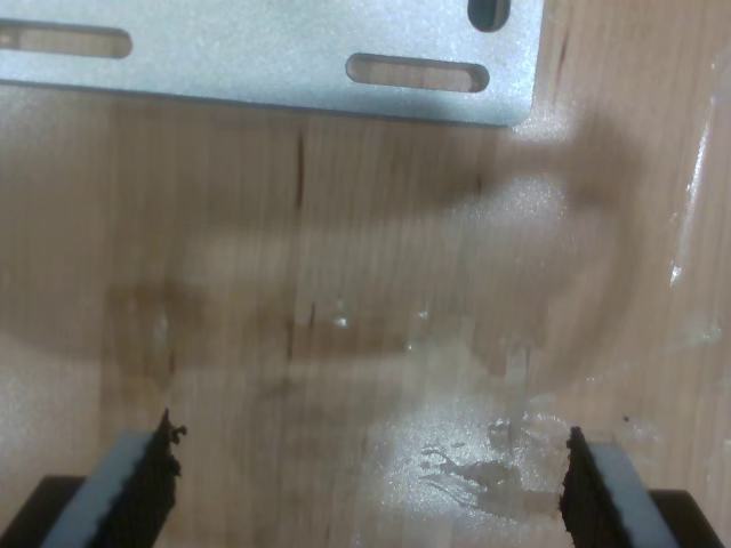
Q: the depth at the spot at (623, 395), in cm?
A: 17.6 centimeters
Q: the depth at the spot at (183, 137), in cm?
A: 15.5 centimeters
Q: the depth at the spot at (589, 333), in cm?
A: 17.2 centimeters
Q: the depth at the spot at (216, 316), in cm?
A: 16.4 centimeters
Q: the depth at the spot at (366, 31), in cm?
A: 15.1 centimeters
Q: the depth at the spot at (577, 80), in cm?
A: 16.0 centimeters
